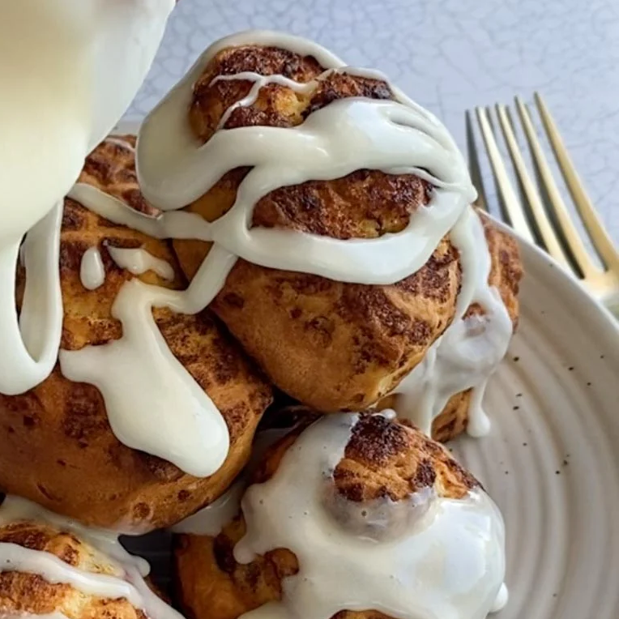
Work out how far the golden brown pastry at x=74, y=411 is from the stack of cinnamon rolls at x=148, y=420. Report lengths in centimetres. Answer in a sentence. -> The stack of cinnamon rolls at x=148, y=420 lies at a distance from the golden brown pastry at x=74, y=411 of about 1.4 cm.
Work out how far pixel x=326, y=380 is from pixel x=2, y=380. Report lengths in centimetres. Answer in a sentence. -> Pixel x=2, y=380 lies at a distance from pixel x=326, y=380 of about 6.2 cm.
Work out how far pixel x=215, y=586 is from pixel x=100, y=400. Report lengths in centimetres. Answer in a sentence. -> Pixel x=100, y=400 lies at a distance from pixel x=215, y=586 of about 4.9 cm.
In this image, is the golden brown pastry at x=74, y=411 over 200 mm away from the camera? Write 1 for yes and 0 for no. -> 1
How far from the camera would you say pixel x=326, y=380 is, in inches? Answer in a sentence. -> The distance from the camera to pixel x=326, y=380 is 15.3 in.
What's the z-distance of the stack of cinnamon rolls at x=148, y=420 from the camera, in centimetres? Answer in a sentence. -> The stack of cinnamon rolls at x=148, y=420 has a depth from the camera of 38.0 cm.
